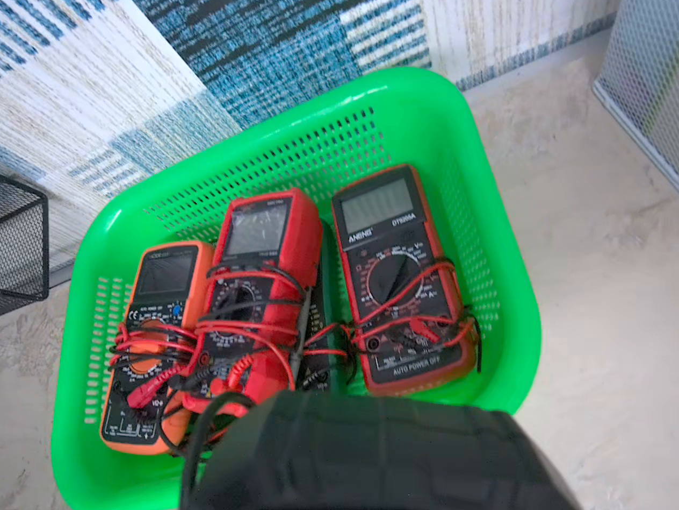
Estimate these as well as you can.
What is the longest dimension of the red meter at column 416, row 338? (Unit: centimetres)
Around 18.9 centimeters long.
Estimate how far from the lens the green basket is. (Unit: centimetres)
Around 30.4 centimeters.
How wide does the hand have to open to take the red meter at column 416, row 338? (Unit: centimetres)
I'd put it at 9.0 centimeters.
